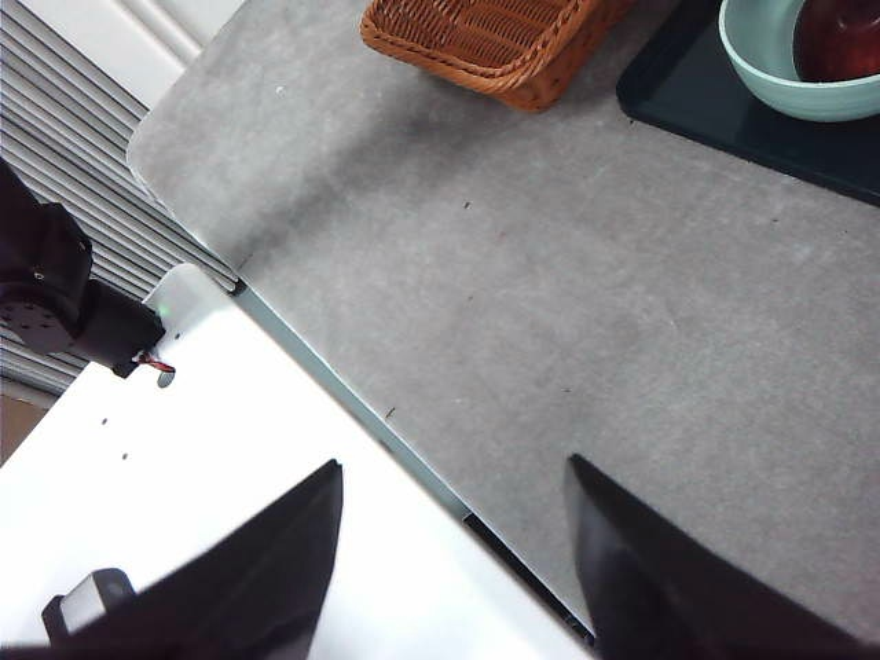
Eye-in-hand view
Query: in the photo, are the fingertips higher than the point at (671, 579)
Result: Yes.
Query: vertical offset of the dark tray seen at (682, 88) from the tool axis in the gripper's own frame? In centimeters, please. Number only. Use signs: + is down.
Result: -7
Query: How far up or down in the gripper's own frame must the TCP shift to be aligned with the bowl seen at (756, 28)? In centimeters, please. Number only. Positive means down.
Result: -10
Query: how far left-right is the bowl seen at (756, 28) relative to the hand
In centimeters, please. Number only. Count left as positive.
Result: -17
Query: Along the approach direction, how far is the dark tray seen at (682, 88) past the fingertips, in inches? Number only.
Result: 13
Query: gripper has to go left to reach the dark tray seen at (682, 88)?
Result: No.
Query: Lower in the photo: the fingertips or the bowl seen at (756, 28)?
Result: The fingertips.
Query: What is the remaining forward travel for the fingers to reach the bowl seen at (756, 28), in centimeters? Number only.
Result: 29
